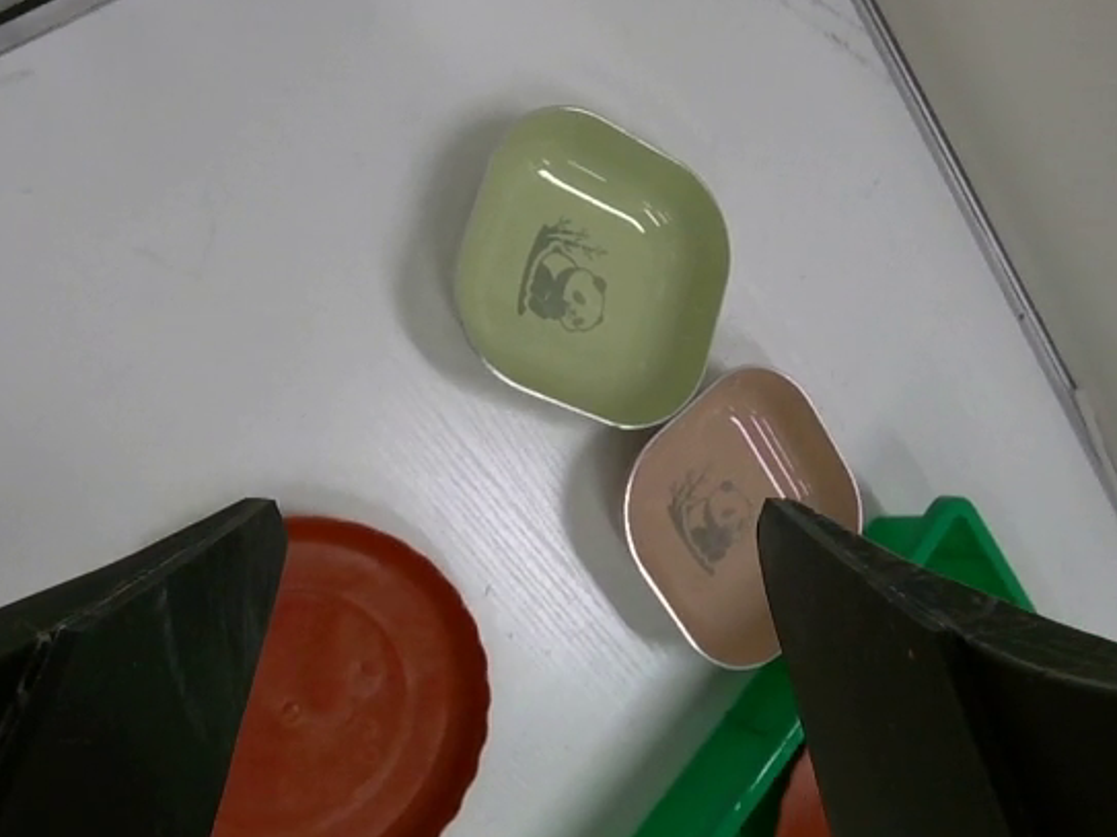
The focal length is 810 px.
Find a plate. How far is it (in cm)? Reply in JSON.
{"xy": [367, 712], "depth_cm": 36.3}
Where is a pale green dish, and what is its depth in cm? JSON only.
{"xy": [595, 251], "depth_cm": 42.9}
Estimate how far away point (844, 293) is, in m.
0.513
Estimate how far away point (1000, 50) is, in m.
0.516
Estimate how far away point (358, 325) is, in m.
0.371
